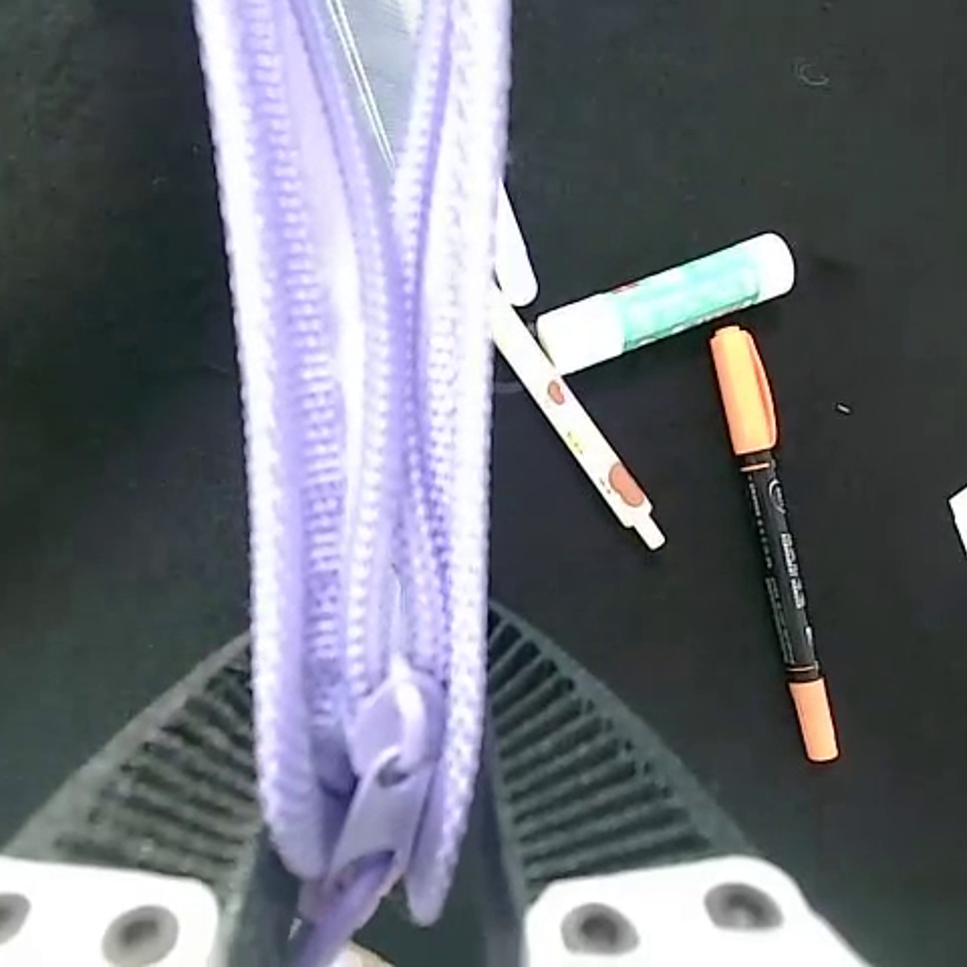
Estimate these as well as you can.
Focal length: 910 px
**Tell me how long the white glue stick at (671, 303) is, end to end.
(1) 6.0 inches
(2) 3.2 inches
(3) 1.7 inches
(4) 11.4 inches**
2

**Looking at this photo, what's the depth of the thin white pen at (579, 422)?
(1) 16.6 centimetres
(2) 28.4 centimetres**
2

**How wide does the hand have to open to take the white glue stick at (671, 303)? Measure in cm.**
1.9 centimetres

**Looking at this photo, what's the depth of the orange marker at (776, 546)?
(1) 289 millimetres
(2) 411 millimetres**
1

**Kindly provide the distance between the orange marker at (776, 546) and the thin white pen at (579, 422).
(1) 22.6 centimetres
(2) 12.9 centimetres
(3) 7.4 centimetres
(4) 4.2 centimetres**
3

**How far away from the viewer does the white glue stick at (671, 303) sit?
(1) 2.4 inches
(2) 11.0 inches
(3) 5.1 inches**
2

